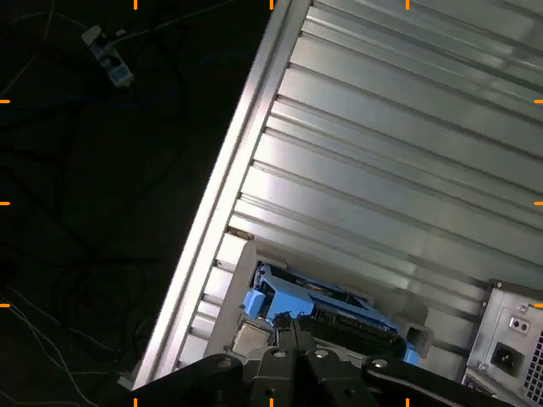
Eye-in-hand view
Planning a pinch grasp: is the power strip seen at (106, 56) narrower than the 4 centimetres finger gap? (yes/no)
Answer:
No
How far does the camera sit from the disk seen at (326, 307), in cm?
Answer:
22.8
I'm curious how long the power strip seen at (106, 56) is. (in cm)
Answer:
23.4
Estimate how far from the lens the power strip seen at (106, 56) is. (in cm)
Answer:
115.7
